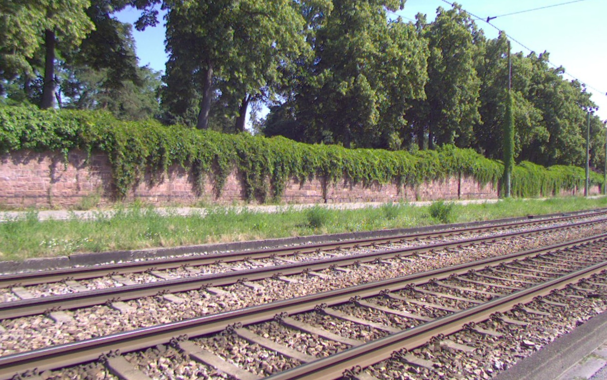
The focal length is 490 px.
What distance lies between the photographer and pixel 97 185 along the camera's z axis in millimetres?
15264

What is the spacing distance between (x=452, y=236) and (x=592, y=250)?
332 cm

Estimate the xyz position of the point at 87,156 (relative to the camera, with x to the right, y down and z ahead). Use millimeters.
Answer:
(-6833, -1018, 15126)

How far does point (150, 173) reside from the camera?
1694cm

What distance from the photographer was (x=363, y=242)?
11581mm

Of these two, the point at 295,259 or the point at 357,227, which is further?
the point at 357,227

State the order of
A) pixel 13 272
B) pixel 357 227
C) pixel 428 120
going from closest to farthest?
1. pixel 13 272
2. pixel 357 227
3. pixel 428 120

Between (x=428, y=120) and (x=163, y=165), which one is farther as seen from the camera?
(x=428, y=120)

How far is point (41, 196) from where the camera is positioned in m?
14.2

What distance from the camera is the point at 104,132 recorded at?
15.2m

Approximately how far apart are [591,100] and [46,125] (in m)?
80.3

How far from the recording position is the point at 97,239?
832 cm

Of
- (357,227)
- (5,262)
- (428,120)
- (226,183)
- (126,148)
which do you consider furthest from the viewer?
(428,120)

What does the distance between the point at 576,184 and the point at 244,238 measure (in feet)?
191

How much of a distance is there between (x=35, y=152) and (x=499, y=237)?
519 inches

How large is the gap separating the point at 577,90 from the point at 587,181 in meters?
11.6

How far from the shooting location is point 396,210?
1809 cm

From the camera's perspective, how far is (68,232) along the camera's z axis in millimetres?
8420

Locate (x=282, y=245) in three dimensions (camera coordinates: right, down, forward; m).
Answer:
(-0.43, 1.04, 9.55)

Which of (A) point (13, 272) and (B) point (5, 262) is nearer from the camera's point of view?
(A) point (13, 272)

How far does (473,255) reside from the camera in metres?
10.4

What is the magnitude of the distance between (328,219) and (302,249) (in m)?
4.12

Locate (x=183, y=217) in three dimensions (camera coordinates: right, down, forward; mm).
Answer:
(-2799, 614, 11275)
